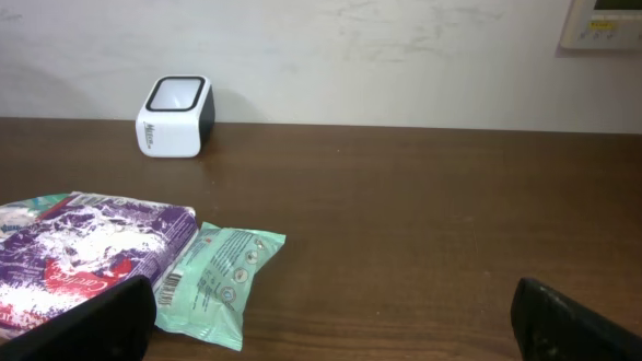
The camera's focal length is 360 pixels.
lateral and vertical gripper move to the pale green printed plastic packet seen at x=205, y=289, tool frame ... left 9.2 cm and down 11.9 cm
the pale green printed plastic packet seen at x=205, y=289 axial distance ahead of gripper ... 12.6 cm
